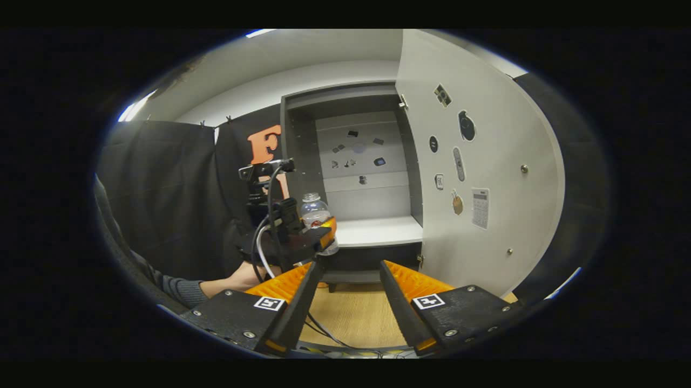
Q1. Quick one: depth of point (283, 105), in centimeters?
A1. 41.5

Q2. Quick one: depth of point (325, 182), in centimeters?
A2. 79.9

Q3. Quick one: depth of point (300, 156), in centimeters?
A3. 54.4

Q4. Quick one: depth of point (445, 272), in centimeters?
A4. 30.1

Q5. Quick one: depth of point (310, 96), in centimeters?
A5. 42.4

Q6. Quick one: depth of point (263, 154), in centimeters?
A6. 81.4

